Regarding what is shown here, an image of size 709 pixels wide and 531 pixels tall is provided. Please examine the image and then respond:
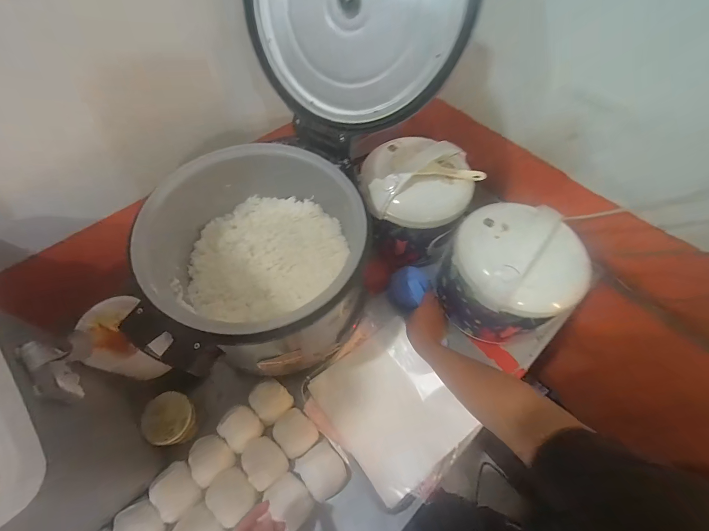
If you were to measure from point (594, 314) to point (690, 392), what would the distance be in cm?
30.0

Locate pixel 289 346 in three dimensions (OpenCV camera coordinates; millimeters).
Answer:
(-122, 152, 591)

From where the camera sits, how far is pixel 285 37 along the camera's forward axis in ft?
1.720

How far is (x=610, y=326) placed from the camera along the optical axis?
101.5 cm

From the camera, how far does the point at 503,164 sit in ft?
2.863

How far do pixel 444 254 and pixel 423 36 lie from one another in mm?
442

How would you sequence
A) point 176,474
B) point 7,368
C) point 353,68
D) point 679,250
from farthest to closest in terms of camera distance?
point 679,250
point 176,474
point 353,68
point 7,368

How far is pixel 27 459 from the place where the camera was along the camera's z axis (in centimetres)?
32.8

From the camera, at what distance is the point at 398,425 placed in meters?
0.640

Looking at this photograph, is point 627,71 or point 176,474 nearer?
point 176,474

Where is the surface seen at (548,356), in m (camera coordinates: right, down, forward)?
(0.815, 0.383, 1.320)

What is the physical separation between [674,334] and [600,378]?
0.394 m

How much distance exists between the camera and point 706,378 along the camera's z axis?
84.8cm

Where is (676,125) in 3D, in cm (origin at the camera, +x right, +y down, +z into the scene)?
(67.1, -29.2, 65.6)

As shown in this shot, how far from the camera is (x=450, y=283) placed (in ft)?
2.182

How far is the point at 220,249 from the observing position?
0.647 m

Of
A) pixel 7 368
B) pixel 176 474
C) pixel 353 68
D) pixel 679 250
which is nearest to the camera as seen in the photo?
pixel 7 368

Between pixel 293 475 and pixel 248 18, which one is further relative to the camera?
pixel 293 475

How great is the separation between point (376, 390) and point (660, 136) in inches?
33.77

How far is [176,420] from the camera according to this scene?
0.575 metres

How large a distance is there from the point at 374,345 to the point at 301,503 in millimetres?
322

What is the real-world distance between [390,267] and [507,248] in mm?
270

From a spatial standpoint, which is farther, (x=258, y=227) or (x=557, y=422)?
(x=258, y=227)
